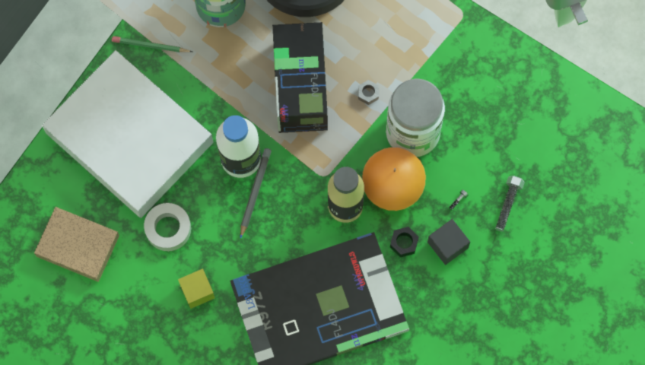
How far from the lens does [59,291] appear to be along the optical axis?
7.627 feet

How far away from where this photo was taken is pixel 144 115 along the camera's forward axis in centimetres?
234.4

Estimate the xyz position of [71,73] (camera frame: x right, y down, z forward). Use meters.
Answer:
(-0.425, -0.185, 3.171)

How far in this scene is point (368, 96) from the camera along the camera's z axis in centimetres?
238.7

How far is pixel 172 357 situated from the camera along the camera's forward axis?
2.302m

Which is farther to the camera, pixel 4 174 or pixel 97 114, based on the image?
pixel 4 174

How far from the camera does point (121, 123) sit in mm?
2341

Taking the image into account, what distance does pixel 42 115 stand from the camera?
3.151m

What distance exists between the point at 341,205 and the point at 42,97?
3.401 ft

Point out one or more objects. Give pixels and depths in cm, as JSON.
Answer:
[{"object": "jar", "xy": [415, 116], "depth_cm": 225.2}, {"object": "block", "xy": [196, 288], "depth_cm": 229.1}]

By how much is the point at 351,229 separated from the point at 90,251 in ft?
1.072

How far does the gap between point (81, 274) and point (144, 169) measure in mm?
153

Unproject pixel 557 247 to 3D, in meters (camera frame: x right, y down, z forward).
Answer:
(0.293, 0.081, 2.334)

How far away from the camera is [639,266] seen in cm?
232.7

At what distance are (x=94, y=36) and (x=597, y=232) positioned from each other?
1163 mm

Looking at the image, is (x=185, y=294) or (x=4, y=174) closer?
(x=185, y=294)

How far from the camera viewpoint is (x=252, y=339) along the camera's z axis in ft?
7.518
